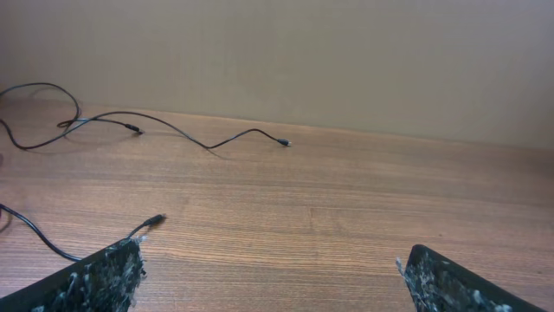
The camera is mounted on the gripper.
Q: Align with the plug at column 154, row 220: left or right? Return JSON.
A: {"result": "left"}
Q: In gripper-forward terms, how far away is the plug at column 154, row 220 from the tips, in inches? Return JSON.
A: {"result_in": 7.5}
